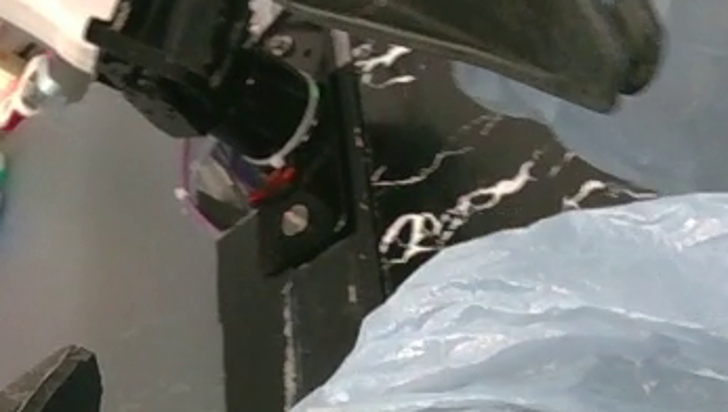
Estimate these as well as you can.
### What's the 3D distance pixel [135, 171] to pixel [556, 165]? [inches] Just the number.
15.5

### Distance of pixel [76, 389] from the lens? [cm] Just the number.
12.7

